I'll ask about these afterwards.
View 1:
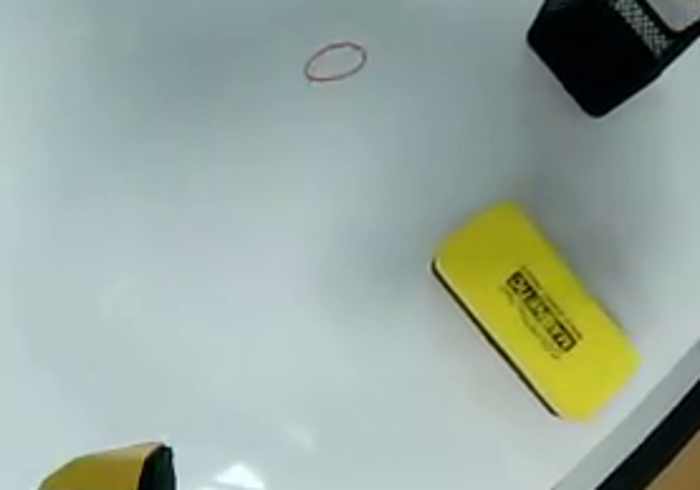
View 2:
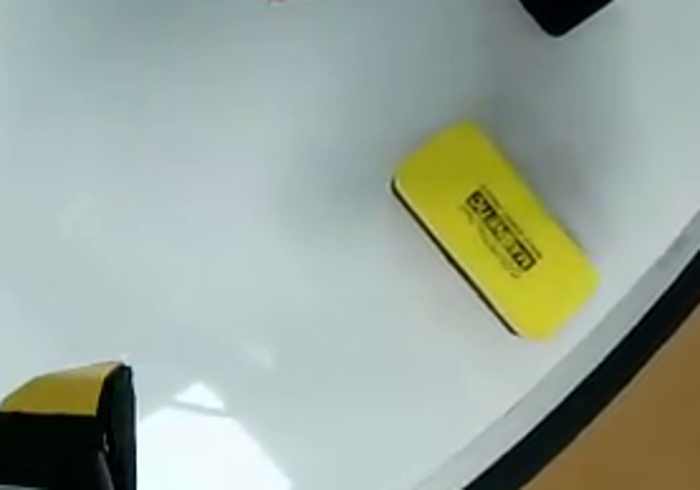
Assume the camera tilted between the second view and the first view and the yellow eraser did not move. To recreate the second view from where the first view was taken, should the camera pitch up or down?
down
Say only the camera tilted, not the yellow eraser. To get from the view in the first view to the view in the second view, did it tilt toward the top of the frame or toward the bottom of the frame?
toward the bottom of the frame
